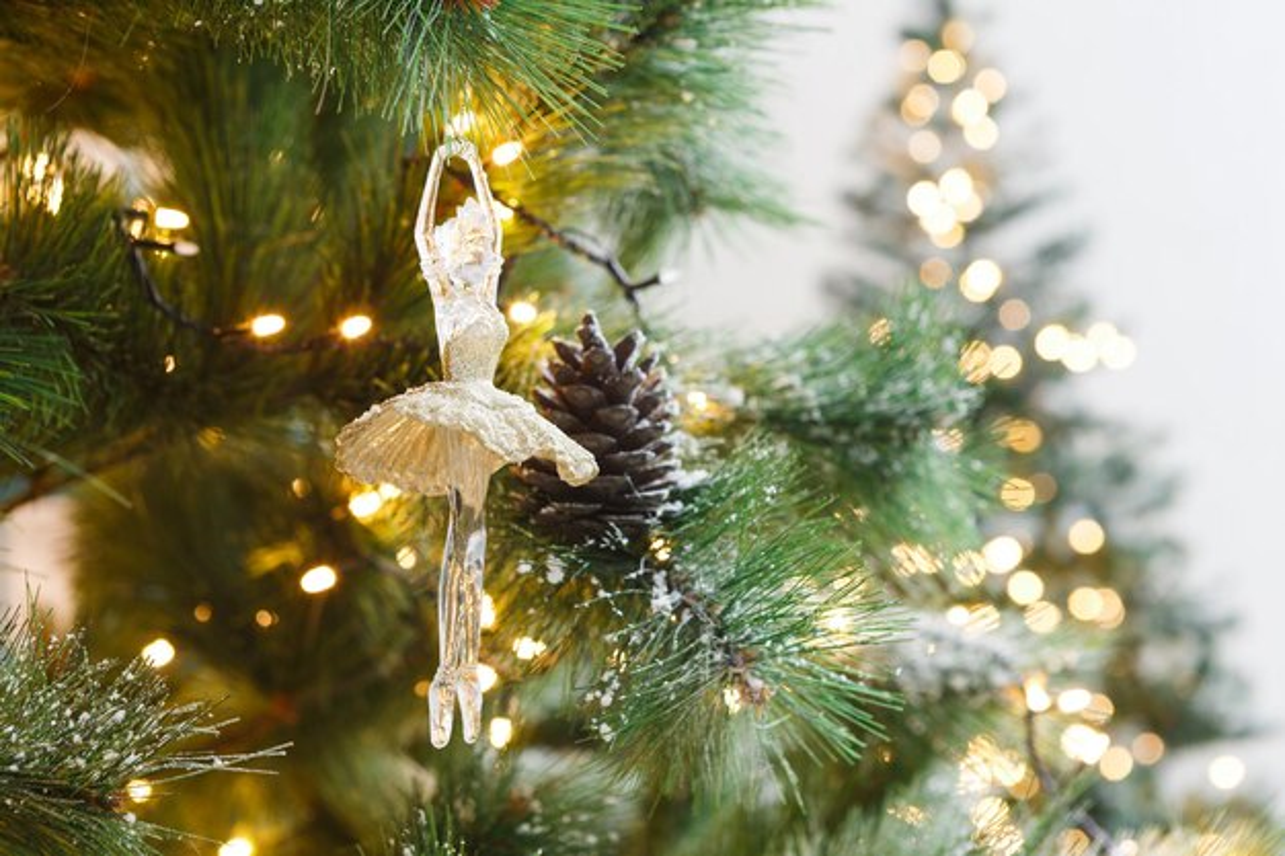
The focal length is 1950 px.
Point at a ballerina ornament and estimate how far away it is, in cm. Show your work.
Position in the image: (460, 428)
Edge pixels: (444, 744), (460, 140)
Apparent span = √((460 - 444)² + (744 - 140)²) = 604 px
Real span ≈ 14.8 cm
Distance = focal length · real span / apparent span = 1950 · 14.8 / 604 = 47.8 cm
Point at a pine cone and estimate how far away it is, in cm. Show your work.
Position in the image: (608, 430)
Edge pixels: (596, 319), (600, 534)
Apparent span = √((600 - 596)² + (534 - 319)²) = 215 px
Real span ≈ 5.8 cm
Distance = focal length · real span / apparent span = 1950 · 5.8 / 215 = 52.6 cm
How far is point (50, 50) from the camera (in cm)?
56.7
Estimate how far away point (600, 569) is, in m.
0.516
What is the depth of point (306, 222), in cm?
63.6
